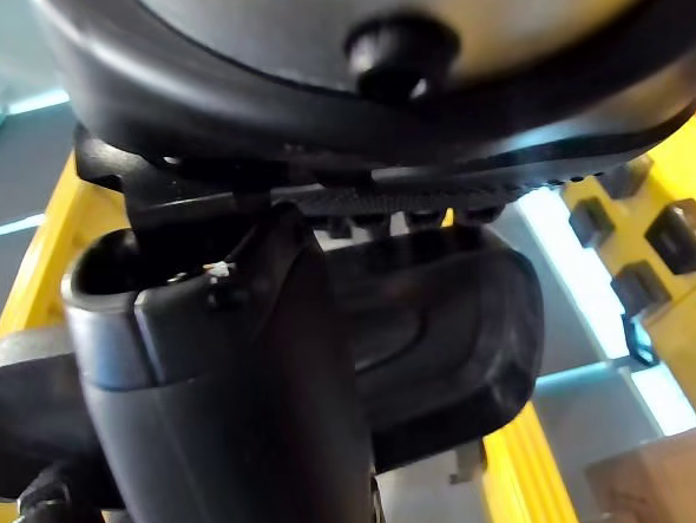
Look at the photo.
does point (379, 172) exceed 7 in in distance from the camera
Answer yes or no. No.
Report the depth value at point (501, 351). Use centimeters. Maybe 16.1 cm.
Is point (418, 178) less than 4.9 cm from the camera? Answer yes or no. No.
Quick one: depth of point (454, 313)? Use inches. The camera is 6.0 in from point (454, 313).
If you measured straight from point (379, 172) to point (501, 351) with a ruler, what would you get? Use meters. Around 0.127 m.
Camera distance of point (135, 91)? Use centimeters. 5.3 cm from the camera.
